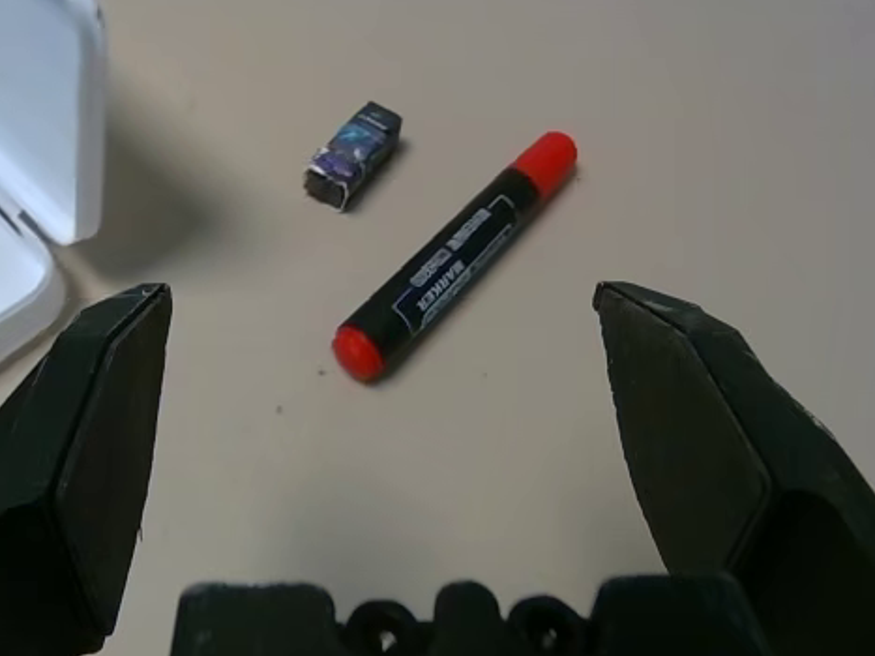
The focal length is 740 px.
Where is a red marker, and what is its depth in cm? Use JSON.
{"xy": [381, 332], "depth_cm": 22.2}
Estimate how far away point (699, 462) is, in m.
0.09
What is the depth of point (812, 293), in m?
0.26
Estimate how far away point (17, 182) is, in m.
0.23
